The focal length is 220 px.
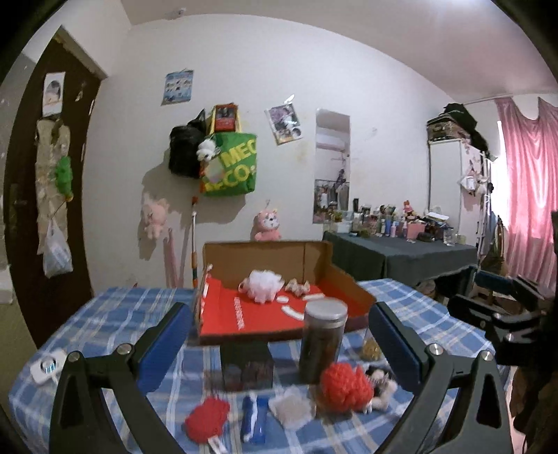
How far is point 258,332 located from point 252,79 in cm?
157.6

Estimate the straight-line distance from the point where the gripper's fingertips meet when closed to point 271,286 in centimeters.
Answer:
39.3

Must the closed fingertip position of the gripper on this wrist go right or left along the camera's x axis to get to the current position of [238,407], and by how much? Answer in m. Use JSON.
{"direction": "left", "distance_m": 0.054}

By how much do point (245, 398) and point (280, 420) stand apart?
0.184ft

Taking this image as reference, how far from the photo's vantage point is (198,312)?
1.136ft

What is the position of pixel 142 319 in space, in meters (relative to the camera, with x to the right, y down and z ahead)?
(-0.304, 0.170, 0.380)

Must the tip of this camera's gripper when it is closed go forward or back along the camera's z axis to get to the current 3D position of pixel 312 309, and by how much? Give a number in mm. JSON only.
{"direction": "forward", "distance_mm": 133}

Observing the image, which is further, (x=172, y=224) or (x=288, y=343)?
(x=172, y=224)

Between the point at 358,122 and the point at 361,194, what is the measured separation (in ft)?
1.992

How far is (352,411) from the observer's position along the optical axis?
0.207m

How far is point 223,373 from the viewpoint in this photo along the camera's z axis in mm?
231

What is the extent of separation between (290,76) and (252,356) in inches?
67.53

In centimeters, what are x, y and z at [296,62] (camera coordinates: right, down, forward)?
(13.0, -140.2, 122.8)

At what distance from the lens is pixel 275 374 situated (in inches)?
11.35

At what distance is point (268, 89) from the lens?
1.242m

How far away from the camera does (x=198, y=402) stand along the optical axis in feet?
0.699

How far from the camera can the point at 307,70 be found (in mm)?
1265

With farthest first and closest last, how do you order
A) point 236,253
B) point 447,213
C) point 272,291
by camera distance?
point 447,213, point 236,253, point 272,291

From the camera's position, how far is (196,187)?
1278 millimetres

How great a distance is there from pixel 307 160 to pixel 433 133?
1.478 meters

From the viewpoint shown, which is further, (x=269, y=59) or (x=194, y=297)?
(x=269, y=59)

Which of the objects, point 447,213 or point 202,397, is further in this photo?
point 447,213

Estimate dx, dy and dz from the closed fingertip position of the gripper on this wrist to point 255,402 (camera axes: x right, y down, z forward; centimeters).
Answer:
(-3.1, 16.8, 8.5)

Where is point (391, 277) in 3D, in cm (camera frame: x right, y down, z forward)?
(54.8, 16.9, 93.6)

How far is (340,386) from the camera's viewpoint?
0.201m

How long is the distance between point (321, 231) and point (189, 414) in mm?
1463

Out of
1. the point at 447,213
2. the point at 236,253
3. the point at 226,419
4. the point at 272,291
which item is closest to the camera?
the point at 226,419
